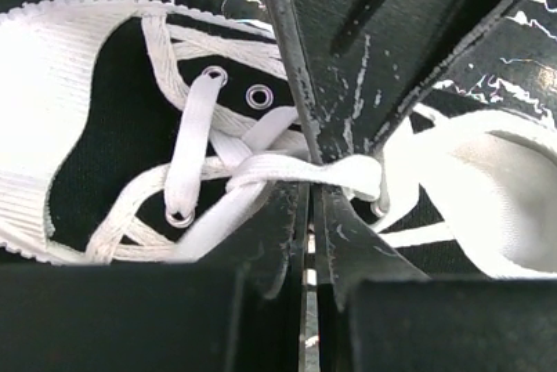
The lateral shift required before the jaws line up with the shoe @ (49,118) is 3.2 inches to the left.
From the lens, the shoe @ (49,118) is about 6.4 inches away.
